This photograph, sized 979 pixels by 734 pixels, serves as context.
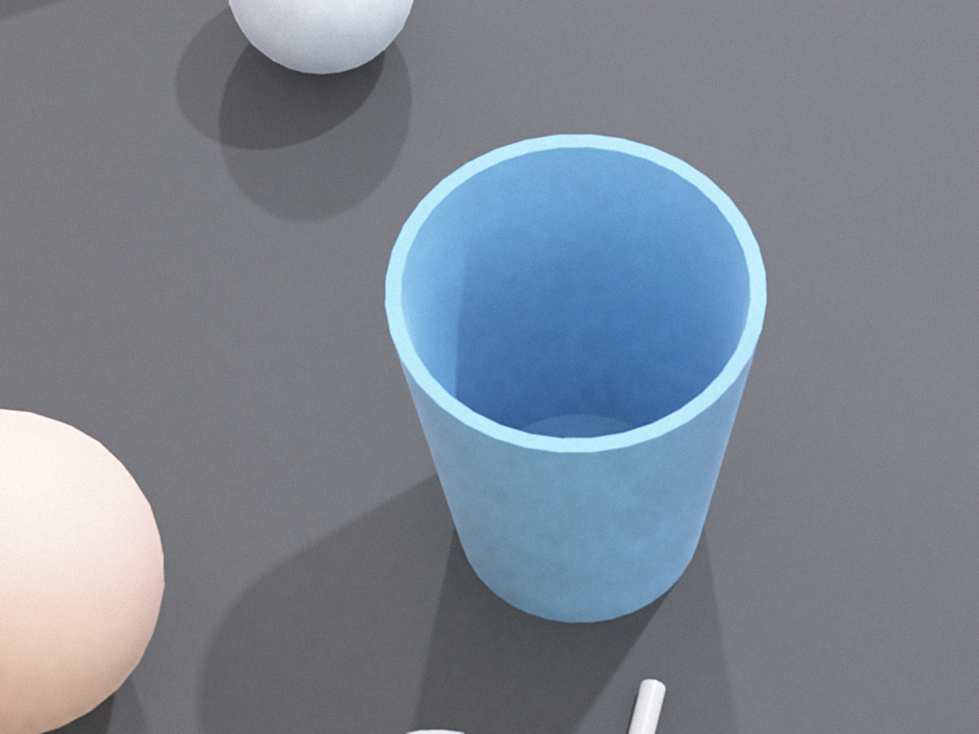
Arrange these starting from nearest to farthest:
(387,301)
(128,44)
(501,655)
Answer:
(387,301)
(501,655)
(128,44)

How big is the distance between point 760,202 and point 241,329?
12.0cm

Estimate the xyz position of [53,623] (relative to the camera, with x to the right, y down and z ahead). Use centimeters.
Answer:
(-8.5, 5.0, 78.6)

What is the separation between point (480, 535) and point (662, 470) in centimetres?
5.4

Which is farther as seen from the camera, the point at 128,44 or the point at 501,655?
the point at 128,44

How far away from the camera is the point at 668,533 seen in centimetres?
81.5

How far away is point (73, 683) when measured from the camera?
2.608ft

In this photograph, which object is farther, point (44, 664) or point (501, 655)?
point (501, 655)

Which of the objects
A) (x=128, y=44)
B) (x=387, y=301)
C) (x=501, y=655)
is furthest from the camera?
(x=128, y=44)

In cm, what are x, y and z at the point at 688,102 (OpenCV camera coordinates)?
(4.5, -6.0, 91.5)

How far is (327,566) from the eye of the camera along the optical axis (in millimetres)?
852

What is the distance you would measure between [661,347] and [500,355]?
0.034 m

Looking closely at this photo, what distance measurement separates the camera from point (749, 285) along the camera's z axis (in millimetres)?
784

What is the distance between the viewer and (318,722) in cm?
83.2

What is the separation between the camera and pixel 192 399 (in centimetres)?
87.6

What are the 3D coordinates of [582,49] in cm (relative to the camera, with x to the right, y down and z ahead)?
(2.1, -7.3, 92.3)

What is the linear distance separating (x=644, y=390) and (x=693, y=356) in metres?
0.026

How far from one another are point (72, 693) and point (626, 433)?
0.125 m

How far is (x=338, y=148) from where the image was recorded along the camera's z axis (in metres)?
0.910

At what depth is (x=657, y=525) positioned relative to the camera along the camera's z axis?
80.7 cm

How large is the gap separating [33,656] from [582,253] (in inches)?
5.53

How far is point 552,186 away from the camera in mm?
810

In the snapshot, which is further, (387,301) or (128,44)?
(128,44)
